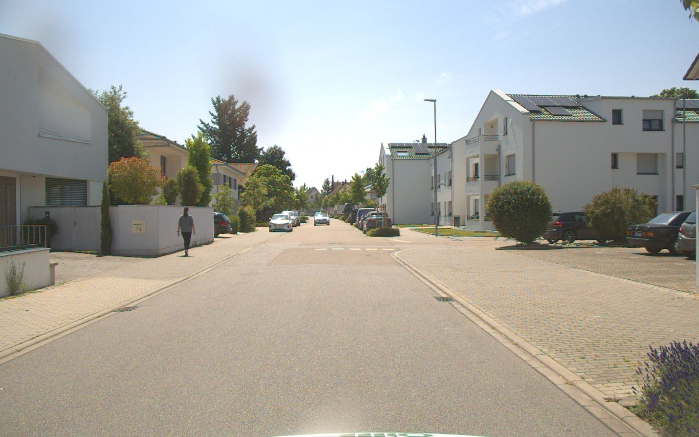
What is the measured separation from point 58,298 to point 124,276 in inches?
151

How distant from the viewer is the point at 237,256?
21801mm

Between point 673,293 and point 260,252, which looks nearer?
point 673,293

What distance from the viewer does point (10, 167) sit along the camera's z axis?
18971mm

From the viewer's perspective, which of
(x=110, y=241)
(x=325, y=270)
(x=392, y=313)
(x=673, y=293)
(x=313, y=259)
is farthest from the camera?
(x=110, y=241)

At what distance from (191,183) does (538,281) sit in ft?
65.2

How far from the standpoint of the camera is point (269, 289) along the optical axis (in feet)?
39.6

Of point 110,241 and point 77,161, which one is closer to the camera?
point 110,241

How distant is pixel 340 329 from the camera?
788 cm

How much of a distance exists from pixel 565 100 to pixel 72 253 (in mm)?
35728

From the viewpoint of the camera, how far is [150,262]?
62.6 feet

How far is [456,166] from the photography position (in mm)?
56280

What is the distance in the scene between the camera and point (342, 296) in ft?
35.8

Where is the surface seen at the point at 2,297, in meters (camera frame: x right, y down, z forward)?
(-6.61, 1.48, 11.01)

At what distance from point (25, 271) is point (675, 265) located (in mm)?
15143

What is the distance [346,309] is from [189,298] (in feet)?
10.9

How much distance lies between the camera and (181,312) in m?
9.56

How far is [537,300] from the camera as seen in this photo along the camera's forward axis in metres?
10.2

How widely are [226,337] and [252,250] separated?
17.6 m

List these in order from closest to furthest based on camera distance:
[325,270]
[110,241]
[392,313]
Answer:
1. [392,313]
2. [325,270]
3. [110,241]

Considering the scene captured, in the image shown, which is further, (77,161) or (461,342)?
(77,161)

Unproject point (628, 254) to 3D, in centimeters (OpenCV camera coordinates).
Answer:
(869, 120, 1865)

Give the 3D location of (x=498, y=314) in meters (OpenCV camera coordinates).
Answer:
(2.20, 1.45, 9.03)
